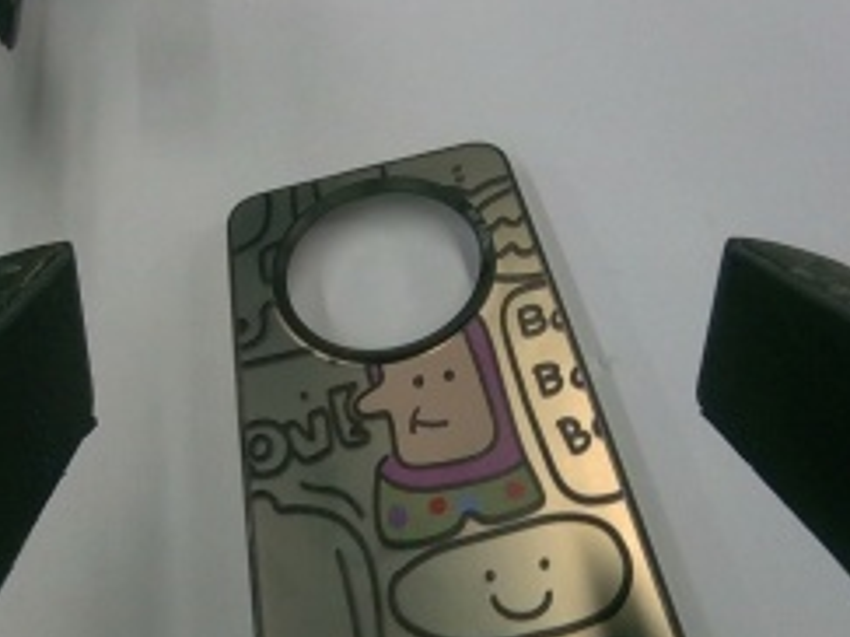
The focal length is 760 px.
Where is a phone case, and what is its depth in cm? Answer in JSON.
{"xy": [459, 582], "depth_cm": 14.7}
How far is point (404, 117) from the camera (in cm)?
23.2
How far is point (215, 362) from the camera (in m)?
0.196
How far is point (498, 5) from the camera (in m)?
0.253
